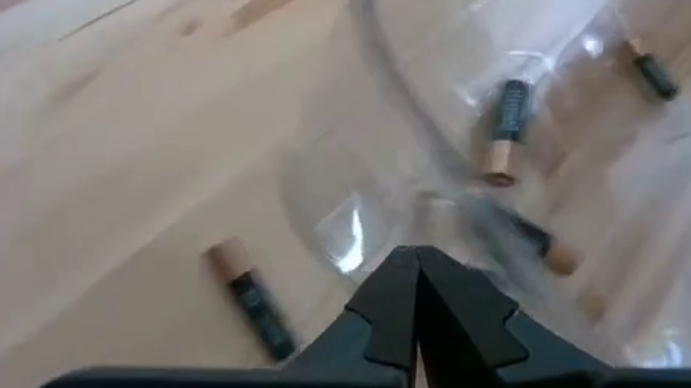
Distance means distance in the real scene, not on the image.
Query: From the spot at (322, 369), how far is the spot at (581, 6)? Use a full sentence.
Result: The spot at (322, 369) and the spot at (581, 6) are 11.5 inches apart.
Query: Please tell me whether the spot at (438, 141) or the spot at (131, 2) is farther from the camera. Use a full sentence.
Result: Measured from the camera, the farther of the spot at (438, 141) and the spot at (131, 2) is the spot at (438, 141).
Query: What's the depth to the spot at (338, 378)? Use a full sentence.
Result: In this image, the depth of the spot at (338, 378) is roughly 1.4 inches.
